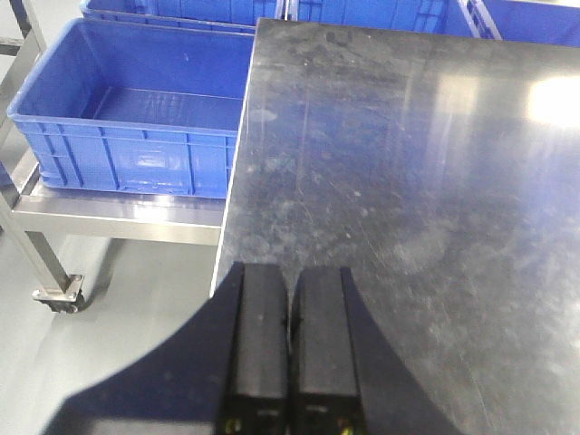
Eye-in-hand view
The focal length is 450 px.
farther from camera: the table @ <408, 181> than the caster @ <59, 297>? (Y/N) N
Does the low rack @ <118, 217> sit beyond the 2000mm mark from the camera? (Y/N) N
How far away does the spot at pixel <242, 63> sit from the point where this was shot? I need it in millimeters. 1000mm
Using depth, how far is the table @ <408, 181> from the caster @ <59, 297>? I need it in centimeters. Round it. 96cm
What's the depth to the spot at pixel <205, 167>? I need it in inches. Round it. 31in
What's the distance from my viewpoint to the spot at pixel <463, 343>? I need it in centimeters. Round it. 26cm
